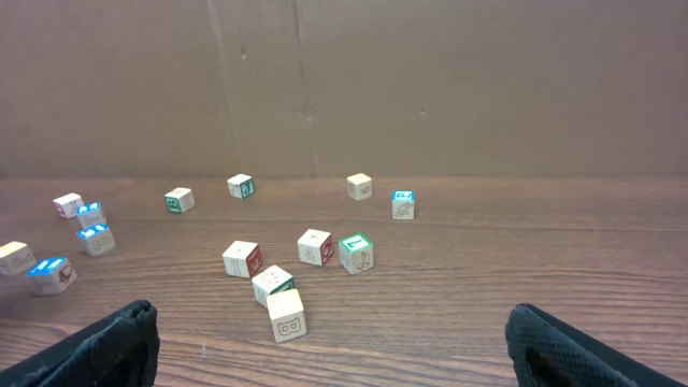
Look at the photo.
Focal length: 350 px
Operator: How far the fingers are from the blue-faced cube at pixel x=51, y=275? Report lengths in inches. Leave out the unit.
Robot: 17.5
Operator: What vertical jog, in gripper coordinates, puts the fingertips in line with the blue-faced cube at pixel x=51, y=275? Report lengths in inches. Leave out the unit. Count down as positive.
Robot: 6.9
